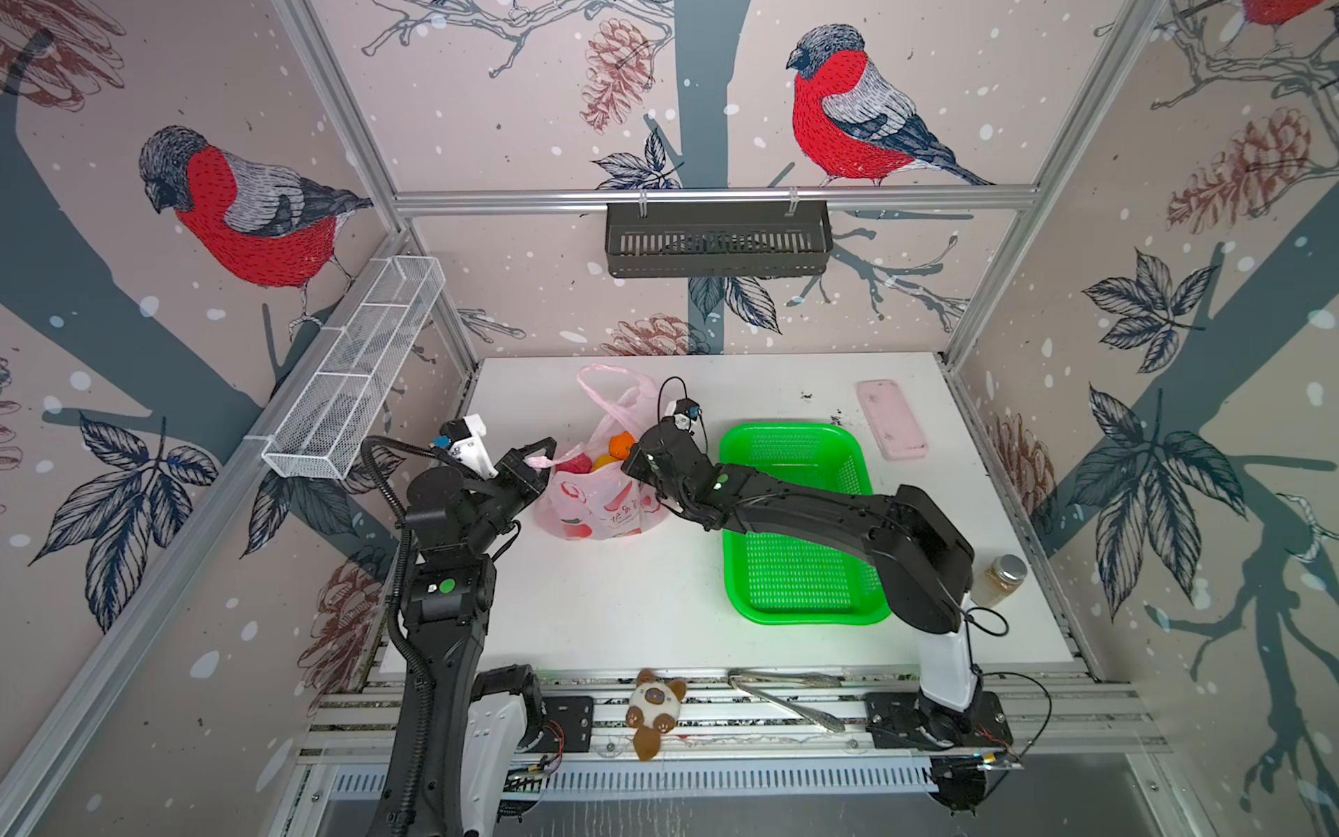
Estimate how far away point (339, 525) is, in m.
0.833
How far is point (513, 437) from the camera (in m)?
1.102
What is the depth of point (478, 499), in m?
0.612
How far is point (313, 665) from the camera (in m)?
0.762
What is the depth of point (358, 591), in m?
0.868
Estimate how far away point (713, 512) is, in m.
0.638
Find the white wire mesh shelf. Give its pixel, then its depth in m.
(342, 384), 0.779 m
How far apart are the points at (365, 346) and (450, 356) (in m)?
0.398
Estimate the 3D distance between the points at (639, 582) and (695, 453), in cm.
34.6
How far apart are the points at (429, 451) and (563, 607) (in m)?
0.417
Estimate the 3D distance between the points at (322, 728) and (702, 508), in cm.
67.2
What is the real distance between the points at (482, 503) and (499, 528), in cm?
3.8
